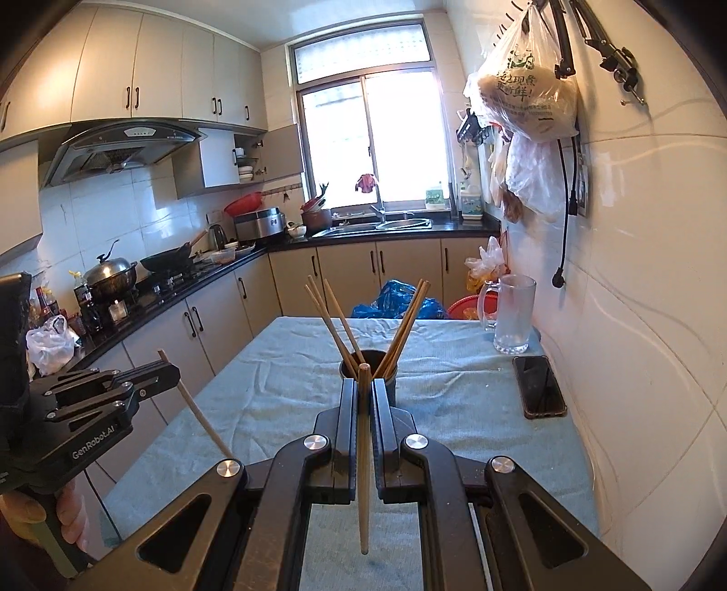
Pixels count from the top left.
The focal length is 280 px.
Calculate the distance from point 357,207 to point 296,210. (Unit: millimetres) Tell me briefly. Straight-line distance, point 357,207 to point 296,210: 491 millimetres.
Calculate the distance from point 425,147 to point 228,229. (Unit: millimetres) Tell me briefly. Straight-line distance, point 425,147 to point 228,229: 1651 millimetres.
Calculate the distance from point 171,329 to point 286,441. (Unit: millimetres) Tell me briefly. Straight-line distance, point 171,329 to point 286,441: 949 millimetres.
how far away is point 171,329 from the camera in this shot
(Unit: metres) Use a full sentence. Point 171,329 has a depth from the camera of 1.020 metres.
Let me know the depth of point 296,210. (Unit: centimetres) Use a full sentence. The distance from the camera to point 296,210 is 210.7 centimetres.
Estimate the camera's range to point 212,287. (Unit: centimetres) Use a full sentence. Point 212,287 sits 127.8 centimetres from the camera.
